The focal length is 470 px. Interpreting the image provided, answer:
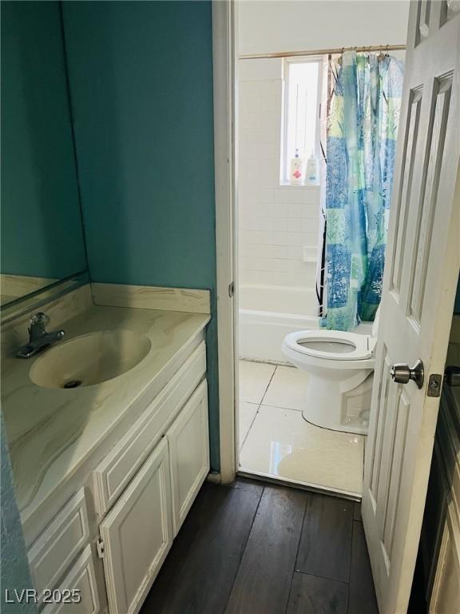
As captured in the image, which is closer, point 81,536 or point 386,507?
point 81,536

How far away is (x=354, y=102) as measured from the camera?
3033mm

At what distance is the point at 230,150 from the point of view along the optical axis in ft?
5.45

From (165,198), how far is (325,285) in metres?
1.81

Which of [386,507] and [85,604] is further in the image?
[386,507]

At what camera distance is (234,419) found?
2.02m

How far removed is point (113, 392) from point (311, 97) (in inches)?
116

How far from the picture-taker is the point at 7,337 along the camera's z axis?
1482 mm

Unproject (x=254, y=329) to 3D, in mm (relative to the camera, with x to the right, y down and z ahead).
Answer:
(170, 158, 3250)

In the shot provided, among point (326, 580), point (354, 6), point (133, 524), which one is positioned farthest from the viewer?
point (354, 6)

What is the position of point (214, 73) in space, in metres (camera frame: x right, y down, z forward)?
(-0.05, -0.79, 1.57)

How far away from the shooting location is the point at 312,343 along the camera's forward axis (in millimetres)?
2742

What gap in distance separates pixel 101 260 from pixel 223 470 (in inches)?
41.6

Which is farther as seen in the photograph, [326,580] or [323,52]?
[323,52]

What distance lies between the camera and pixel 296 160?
3531mm

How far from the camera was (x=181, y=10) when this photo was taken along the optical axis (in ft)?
5.09

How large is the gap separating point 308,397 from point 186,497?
3.42ft

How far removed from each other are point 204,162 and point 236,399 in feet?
3.24

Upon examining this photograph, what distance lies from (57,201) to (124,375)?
0.74 meters

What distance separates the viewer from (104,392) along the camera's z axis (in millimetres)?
1294

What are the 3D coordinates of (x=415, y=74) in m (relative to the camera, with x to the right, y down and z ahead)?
(0.52, -0.65, 1.31)

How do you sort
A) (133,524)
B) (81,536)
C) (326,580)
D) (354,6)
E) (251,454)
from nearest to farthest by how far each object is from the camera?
(81,536), (133,524), (326,580), (251,454), (354,6)

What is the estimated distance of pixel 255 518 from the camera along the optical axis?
1903mm
